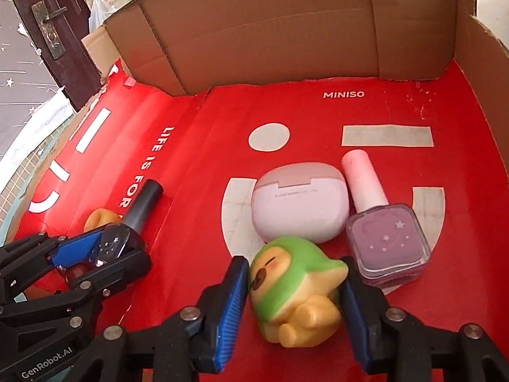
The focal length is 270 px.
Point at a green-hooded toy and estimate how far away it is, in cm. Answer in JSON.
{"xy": [294, 282], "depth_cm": 9.2}
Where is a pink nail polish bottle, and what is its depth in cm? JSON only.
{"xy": [389, 246], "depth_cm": 11.0}
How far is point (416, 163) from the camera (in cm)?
15.8
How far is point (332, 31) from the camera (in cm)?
19.0
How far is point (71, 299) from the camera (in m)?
0.087
